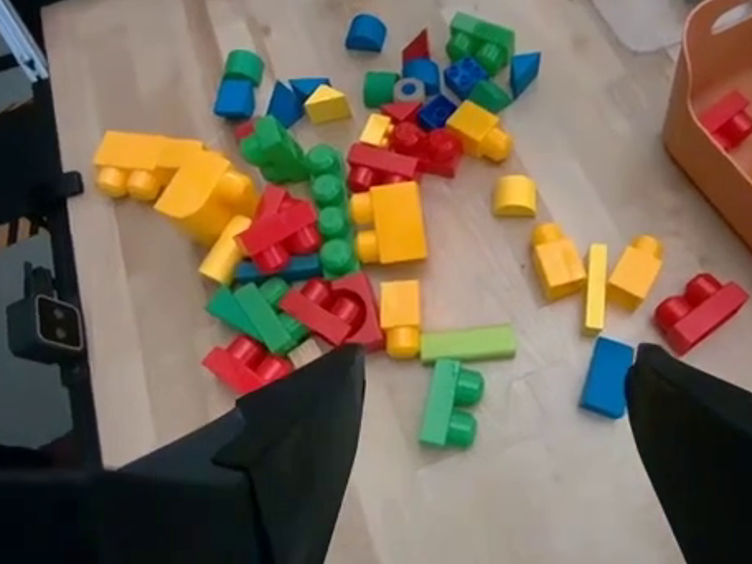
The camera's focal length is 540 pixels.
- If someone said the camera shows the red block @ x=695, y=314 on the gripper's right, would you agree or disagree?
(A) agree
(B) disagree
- A
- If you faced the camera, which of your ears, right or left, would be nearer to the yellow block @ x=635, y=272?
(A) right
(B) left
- B
